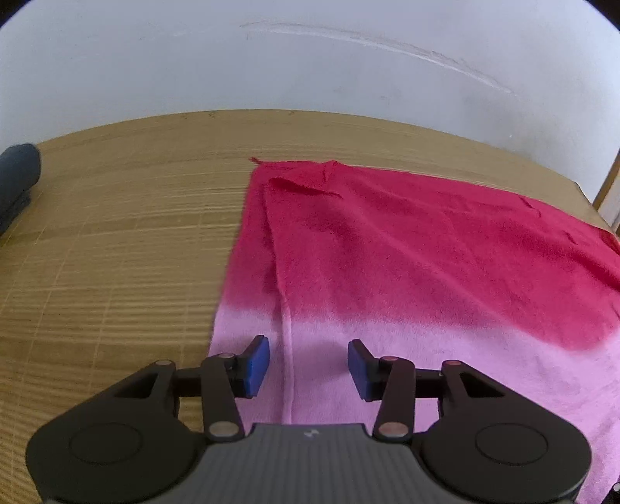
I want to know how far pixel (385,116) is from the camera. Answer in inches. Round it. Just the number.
19
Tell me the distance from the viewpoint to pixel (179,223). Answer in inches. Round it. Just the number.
9
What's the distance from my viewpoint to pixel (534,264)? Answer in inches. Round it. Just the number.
10
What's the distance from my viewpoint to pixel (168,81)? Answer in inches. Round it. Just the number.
14
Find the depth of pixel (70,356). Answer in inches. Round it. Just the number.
5
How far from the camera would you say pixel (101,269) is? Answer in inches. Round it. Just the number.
8
